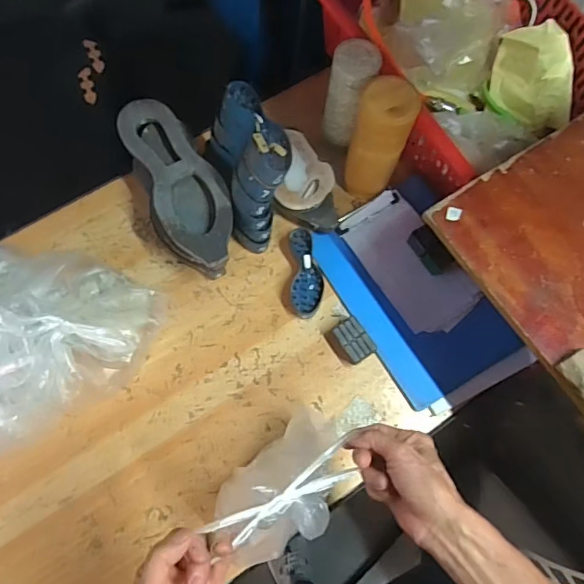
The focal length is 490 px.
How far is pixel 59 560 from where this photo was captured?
0.635m

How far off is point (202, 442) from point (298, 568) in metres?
0.745

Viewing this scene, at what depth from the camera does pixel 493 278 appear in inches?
21.55

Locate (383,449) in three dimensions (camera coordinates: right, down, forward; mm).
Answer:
(88, 152, 472)

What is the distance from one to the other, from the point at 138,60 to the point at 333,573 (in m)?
1.764

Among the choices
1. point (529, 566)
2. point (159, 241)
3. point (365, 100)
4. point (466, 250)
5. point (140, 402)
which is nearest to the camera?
point (529, 566)

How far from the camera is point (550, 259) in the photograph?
56.0cm

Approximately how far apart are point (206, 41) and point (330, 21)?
1090mm

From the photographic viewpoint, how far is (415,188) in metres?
0.807

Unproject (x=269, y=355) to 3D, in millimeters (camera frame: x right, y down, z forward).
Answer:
(-34, 95, 730)

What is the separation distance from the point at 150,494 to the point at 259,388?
0.668ft

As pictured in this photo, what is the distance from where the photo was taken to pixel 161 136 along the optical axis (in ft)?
2.453

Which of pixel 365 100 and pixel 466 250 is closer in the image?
pixel 466 250

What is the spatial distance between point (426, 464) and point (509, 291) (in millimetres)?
217

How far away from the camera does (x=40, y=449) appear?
2.220 feet

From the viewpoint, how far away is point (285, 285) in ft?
2.505

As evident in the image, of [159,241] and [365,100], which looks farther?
[159,241]

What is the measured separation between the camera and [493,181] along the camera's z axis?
0.587m

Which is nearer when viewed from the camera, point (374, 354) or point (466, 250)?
point (466, 250)

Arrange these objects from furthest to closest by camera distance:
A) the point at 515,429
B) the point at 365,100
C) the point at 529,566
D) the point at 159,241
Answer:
the point at 515,429
the point at 159,241
the point at 365,100
the point at 529,566

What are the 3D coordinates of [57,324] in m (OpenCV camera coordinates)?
(-0.301, 0.042, 0.627)

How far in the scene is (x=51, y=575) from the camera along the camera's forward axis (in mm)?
630

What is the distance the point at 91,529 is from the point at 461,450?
109.4 cm
